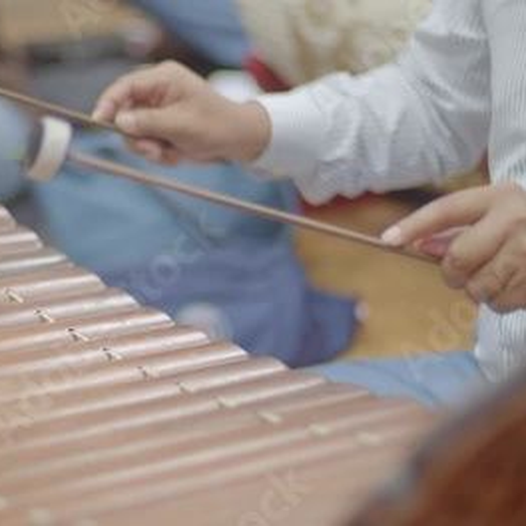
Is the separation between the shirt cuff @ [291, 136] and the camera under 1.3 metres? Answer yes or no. no
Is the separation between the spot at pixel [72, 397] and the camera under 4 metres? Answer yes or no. yes
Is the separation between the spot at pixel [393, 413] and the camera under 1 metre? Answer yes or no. no
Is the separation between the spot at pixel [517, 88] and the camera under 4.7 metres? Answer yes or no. yes
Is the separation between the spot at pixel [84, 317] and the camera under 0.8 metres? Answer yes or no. no
